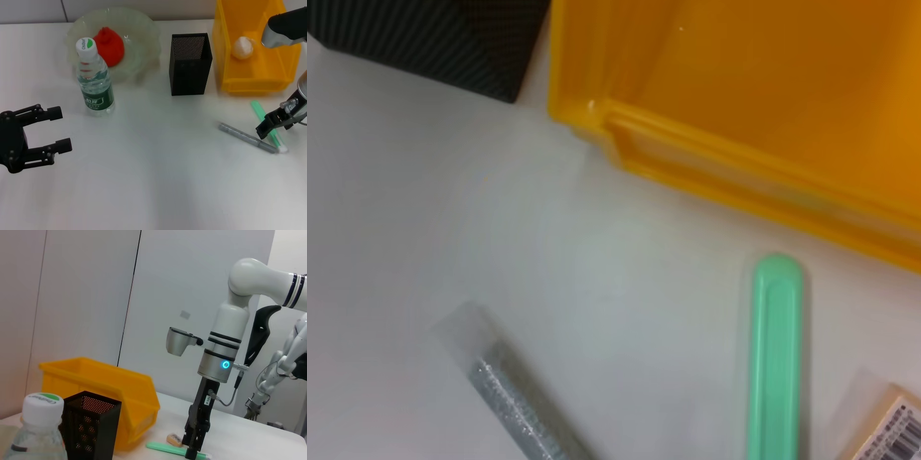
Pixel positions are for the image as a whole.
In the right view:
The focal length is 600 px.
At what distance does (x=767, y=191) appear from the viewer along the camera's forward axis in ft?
0.539

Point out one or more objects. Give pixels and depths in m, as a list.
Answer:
- trash can (767, 110): 0.205 m

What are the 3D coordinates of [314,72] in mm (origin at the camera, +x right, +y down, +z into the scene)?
(-106, -56, 216)

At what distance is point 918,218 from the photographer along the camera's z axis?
0.486ft

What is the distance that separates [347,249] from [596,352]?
0.091 metres

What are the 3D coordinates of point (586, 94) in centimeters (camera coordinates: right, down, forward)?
(-0.7, -3.3, 14.6)

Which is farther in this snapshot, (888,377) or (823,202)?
(888,377)

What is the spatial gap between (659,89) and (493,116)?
5.8cm

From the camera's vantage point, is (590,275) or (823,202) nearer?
(823,202)

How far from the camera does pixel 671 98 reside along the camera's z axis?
206mm

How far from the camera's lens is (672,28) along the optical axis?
0.207m

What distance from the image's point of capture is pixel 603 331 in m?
0.199

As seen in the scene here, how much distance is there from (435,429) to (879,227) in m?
0.149

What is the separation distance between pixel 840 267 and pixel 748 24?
0.090m

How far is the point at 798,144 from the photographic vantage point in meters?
0.203

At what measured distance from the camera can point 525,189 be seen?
207mm

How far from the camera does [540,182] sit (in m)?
0.207
